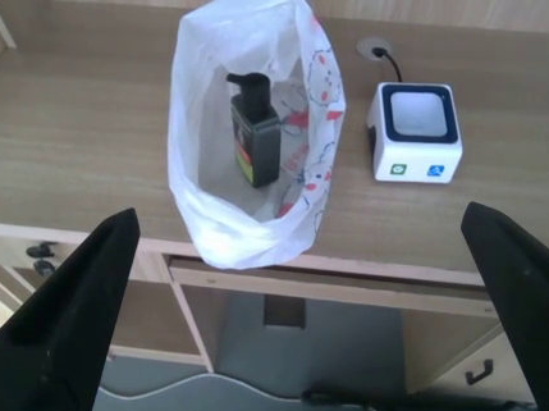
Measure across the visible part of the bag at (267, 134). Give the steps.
Actual span ≈ 18.8 cm
Opposite edges: (169, 134), (339, 134)
Span in pixels = 339 - 169 = 170 px
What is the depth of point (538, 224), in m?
0.50
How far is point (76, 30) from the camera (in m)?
0.71
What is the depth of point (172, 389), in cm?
110.1
